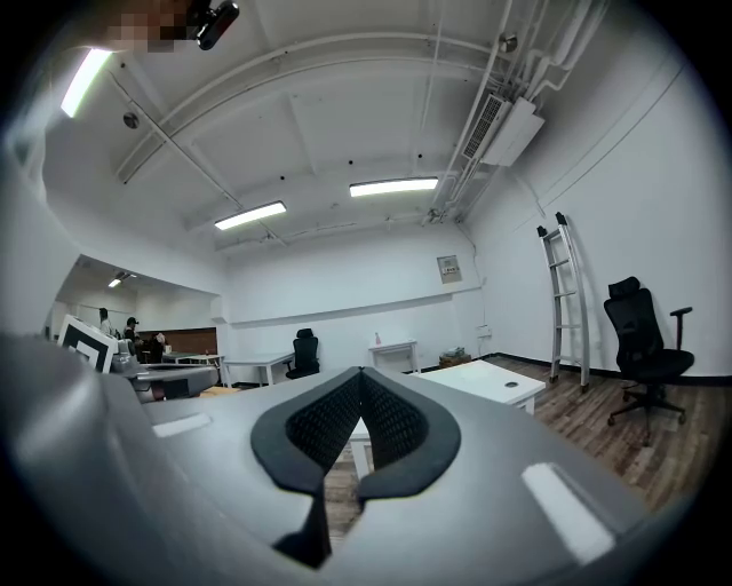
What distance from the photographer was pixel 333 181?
7.269 ft

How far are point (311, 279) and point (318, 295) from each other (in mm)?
330

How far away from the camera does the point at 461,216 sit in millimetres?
2990

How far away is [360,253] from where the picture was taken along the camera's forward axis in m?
3.11

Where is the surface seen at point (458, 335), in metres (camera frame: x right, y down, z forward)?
(1.604, 0.878, 2.793)

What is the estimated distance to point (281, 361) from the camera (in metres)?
2.51

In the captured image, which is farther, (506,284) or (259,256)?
(259,256)

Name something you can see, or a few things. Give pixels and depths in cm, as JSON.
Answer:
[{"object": "white table", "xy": [495, 378], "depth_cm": 65.9}]

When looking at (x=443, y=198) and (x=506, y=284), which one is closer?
(x=506, y=284)

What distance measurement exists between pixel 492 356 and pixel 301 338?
3.47 m

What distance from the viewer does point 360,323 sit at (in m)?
2.95

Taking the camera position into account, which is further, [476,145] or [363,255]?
[363,255]

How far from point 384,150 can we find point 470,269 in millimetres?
2477

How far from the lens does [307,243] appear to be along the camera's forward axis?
125.87 inches

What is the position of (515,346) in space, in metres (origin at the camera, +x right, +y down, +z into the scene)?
(2.294, 0.929, 2.112)

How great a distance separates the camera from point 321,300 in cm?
299.5

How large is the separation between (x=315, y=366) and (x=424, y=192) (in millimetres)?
3389

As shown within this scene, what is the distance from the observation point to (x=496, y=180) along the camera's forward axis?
1956 millimetres
